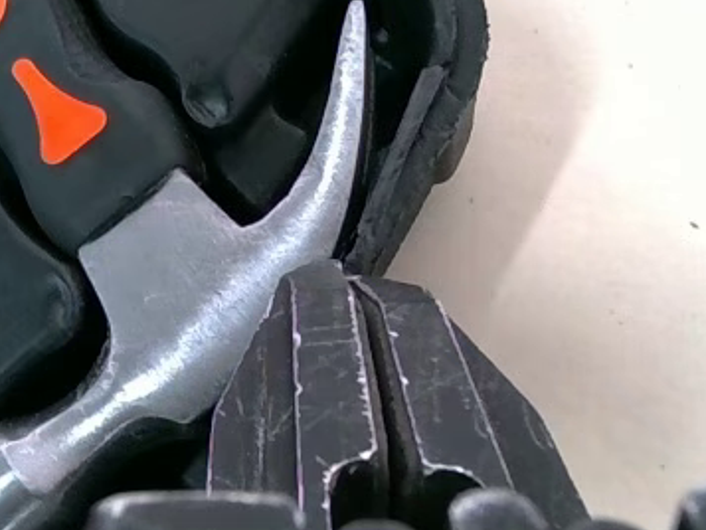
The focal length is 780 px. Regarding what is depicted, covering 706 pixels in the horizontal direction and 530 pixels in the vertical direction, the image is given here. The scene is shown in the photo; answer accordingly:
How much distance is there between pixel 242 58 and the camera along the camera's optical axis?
135mm

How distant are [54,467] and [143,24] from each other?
0.078 metres

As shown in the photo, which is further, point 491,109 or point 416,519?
point 491,109

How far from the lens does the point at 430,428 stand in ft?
0.219

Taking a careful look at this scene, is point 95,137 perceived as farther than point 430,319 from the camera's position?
Yes

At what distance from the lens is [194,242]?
4.94 inches

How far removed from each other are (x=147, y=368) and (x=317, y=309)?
50 millimetres

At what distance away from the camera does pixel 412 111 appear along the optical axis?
4.84 inches

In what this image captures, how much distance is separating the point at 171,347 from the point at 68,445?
22 mm

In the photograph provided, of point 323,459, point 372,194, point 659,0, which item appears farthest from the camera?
point 659,0

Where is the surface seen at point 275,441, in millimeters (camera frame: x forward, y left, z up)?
(66, 6, -15)

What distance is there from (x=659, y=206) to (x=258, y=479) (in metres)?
0.095

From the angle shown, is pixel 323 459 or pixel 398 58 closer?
pixel 323 459

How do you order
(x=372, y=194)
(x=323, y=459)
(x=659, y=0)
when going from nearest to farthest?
(x=323, y=459) < (x=372, y=194) < (x=659, y=0)

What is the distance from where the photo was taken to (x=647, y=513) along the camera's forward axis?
0.118m

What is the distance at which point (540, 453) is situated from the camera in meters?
0.067

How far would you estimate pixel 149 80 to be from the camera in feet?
0.463

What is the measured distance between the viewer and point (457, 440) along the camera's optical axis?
0.066 metres

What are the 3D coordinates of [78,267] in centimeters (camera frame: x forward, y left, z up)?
(12.9, 4.6, 0.0)

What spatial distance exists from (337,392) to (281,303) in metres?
0.017

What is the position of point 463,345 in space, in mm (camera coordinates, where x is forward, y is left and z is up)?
(78, -11, -8)

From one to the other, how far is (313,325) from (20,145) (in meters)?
0.084

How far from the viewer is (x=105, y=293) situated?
126 mm
